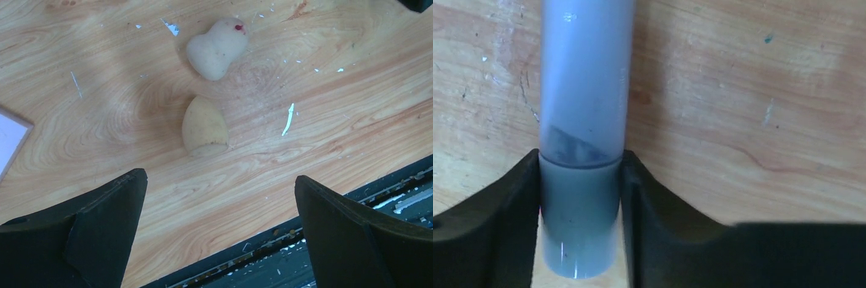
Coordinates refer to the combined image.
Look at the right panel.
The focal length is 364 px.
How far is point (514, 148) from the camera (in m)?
0.15
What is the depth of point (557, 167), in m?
0.12
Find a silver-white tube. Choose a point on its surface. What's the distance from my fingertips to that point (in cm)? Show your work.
Where the fingertips would meet: at (582, 160), depth ≈ 14.9 cm
Silver-white tube: at (585, 55), depth ≈ 11.0 cm
Ahead = object depth - fingertip depth = 11.0 - 14.9 = -3.9 cm
Right of the fingertips ≈ 0.2 cm
Down from the fingertips ≈ -3.7 cm
Distance = √(ahead² + right² + down²) = √((-3.9)² + 0.2² + (-3.7)²) = 5.4 cm
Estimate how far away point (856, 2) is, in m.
0.13
